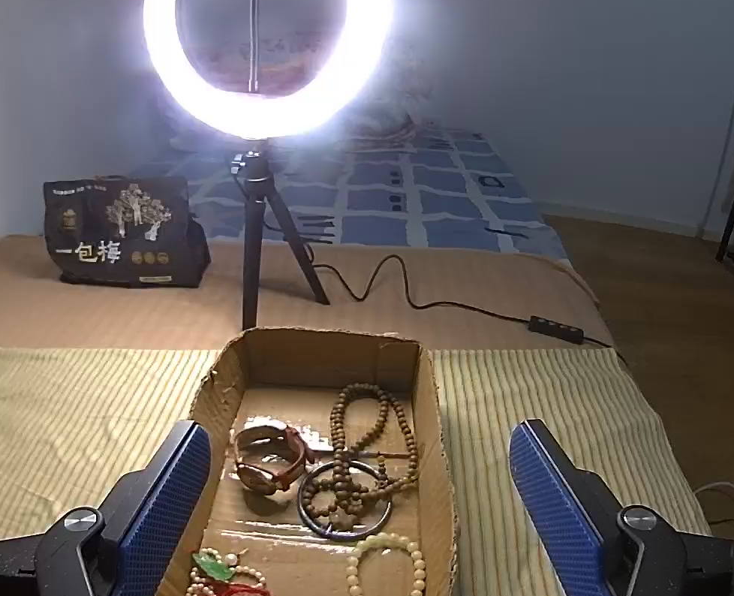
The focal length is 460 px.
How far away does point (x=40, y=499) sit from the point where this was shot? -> 0.28 metres.
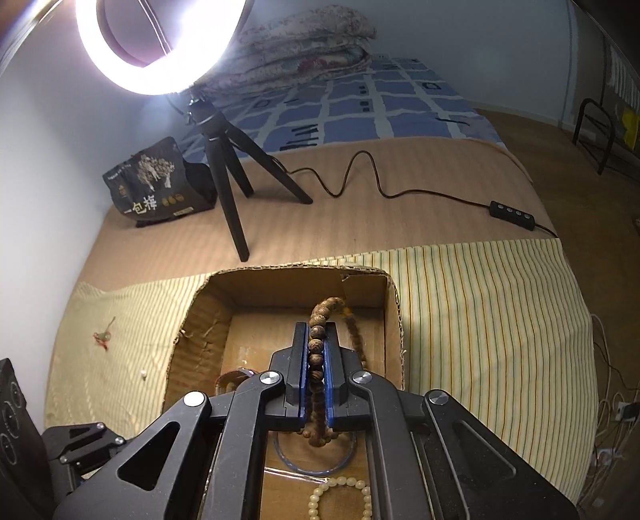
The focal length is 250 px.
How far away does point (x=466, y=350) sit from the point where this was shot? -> 0.17 metres.
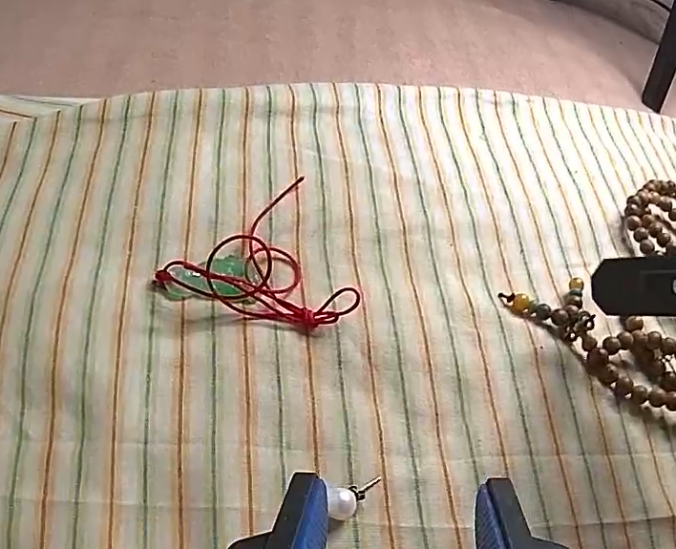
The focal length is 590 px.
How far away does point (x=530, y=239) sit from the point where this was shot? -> 0.21 metres.
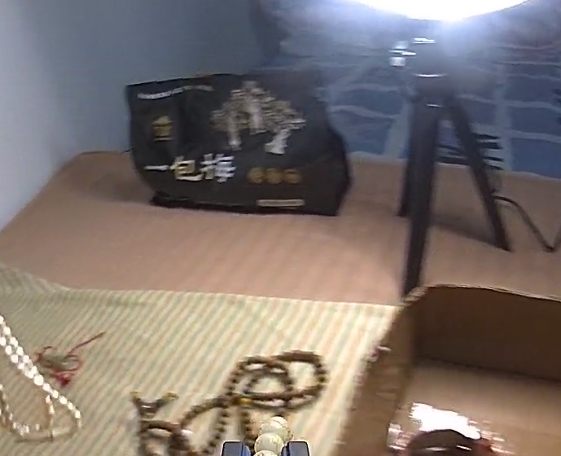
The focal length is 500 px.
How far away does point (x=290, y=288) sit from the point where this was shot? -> 0.42 metres.
